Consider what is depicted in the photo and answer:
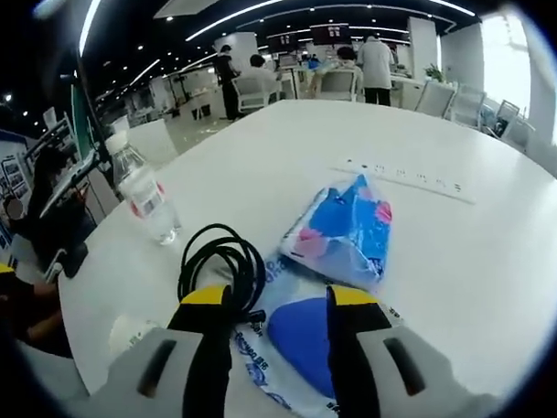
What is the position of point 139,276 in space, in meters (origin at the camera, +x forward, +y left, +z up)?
(0.218, 0.204, -0.102)

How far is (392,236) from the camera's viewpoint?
0.209 m

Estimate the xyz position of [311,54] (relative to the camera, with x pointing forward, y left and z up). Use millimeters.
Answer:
(3552, -810, 3758)

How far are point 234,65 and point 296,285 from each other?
350.5 centimetres

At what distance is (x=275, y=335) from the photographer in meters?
0.143

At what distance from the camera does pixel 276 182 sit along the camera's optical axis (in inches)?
13.14

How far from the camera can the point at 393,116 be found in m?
0.539

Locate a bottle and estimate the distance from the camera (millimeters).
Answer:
(141,193), 200 millimeters

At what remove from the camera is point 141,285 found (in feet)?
0.678

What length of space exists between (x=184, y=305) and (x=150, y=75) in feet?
21.790

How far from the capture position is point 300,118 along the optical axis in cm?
59.4

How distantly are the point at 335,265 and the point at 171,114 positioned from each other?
6.390m

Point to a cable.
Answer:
(224, 262)

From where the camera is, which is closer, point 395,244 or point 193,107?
point 395,244

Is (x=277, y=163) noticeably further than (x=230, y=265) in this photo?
Yes

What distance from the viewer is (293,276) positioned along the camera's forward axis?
185 millimetres

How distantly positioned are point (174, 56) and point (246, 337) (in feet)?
22.080

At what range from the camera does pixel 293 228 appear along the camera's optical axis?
0.216 meters

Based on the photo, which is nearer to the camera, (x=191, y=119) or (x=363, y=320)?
(x=363, y=320)
